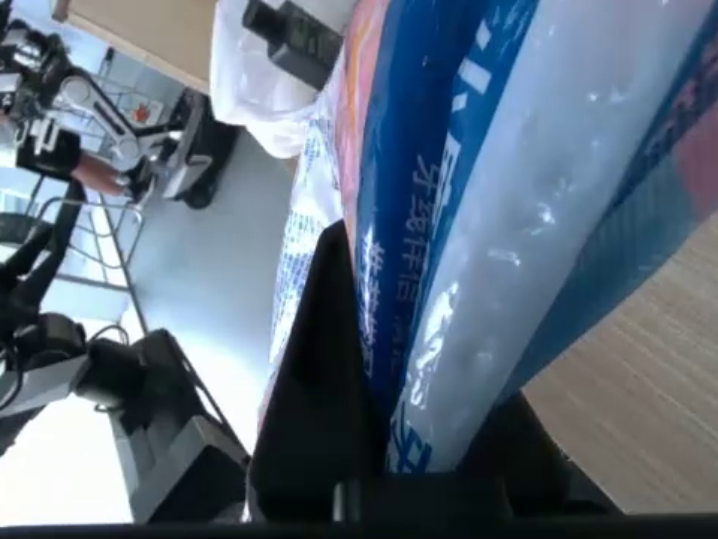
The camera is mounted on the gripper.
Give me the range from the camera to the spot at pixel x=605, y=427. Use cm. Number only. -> 29.9
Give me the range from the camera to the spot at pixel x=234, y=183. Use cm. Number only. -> 236.9
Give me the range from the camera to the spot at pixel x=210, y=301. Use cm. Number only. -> 225.0
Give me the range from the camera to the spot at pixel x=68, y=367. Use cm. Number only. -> 55.3
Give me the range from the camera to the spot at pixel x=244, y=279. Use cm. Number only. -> 208.6
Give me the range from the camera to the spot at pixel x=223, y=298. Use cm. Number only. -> 216.5
